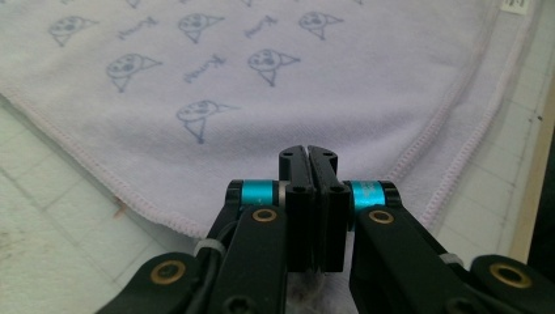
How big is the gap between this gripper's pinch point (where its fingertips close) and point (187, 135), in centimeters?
5.3

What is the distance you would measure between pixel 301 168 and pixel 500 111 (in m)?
0.144

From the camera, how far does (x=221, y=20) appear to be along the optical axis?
0.190m

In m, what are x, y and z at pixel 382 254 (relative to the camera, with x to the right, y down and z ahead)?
(0.022, 0.020, 0.059)

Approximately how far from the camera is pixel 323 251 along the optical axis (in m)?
0.080

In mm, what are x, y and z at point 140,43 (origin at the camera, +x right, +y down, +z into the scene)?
(-84, -70, 174)

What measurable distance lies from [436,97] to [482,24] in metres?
0.096

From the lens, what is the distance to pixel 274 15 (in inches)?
7.75

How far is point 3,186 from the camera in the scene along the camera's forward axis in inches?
4.97

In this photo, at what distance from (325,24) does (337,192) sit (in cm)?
15.6

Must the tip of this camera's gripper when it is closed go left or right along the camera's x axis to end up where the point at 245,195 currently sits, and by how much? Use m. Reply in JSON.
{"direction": "left", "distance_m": 0.019}

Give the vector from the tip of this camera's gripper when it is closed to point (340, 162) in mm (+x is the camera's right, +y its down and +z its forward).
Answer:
(17, -5, 8)

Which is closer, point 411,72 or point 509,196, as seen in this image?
point 509,196

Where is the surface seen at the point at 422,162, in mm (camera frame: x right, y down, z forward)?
(72, 3, 141)

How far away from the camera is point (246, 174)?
115 mm

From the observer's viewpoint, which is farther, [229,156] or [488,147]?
[488,147]

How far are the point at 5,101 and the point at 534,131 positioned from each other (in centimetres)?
29.0

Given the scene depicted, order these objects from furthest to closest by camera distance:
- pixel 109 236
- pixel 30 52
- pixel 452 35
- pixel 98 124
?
pixel 452 35 → pixel 30 52 → pixel 98 124 → pixel 109 236

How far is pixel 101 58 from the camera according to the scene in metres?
0.167

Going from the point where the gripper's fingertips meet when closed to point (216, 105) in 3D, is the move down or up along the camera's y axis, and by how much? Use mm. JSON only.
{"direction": "up", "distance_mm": 34}

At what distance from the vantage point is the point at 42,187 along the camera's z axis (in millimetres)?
127

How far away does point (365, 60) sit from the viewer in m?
0.176

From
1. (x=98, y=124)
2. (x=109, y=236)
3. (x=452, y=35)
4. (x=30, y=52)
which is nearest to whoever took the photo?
(x=109, y=236)

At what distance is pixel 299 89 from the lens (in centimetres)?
15.9

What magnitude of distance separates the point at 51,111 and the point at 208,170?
101 mm

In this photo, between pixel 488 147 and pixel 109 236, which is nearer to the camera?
pixel 109 236

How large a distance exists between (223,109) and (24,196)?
0.095 m
